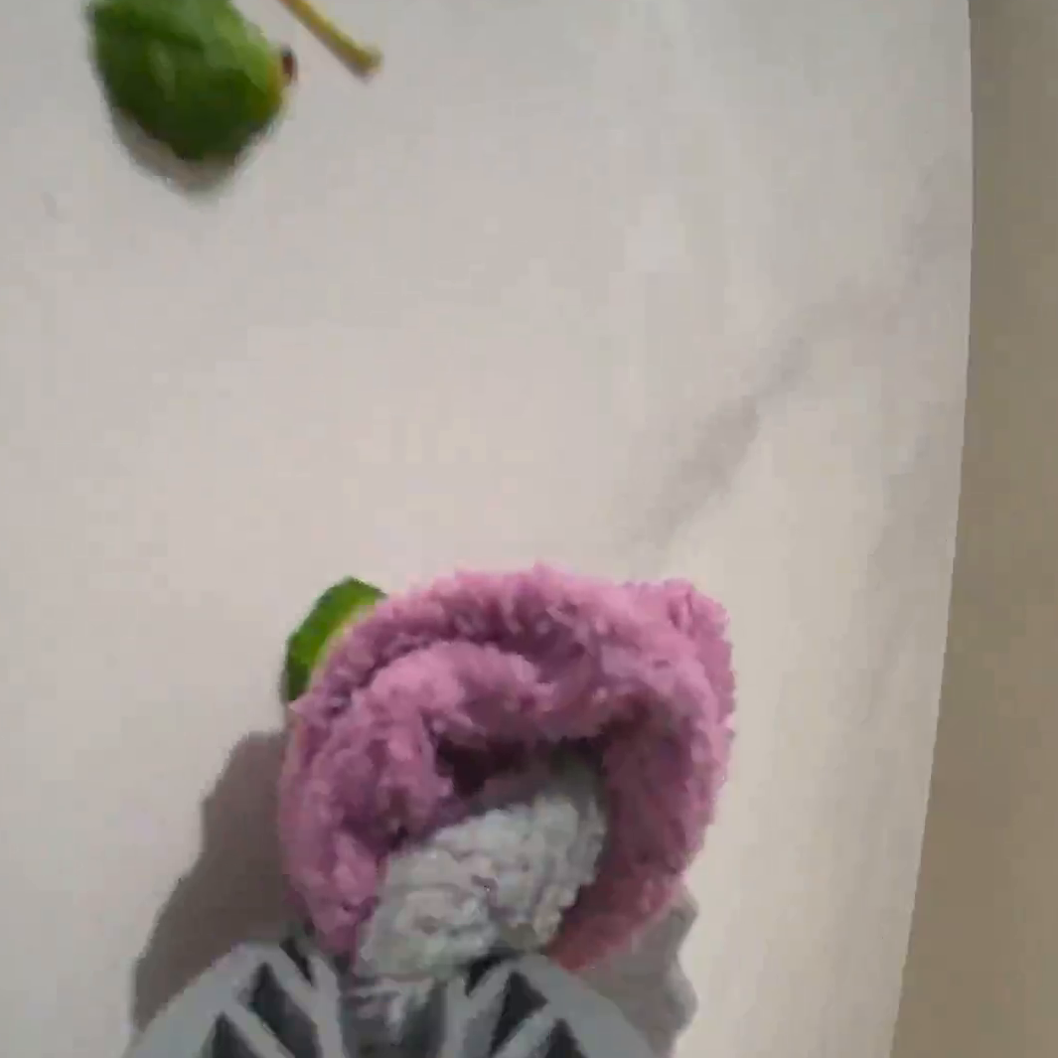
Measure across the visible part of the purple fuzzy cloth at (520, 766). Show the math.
Physical size ≈ 5.1 cm
Opposite edges: (285, 756), (724, 775)
Size in the image = √((724 - 285)² + (775 - 756)²) = 439 px
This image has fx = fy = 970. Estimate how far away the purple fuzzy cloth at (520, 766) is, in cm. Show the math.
Depth = focal length × physical size / size in the image = 970 × 5.1 / 439 = 11.3 cm
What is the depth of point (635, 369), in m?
0.200
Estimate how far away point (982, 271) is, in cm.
82.2
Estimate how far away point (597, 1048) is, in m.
0.084
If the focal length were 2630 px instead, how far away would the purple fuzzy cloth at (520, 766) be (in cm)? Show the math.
Depth = focal length × physical size / size in the image = 2630 × 5.1 / 439 = 30.6 cm
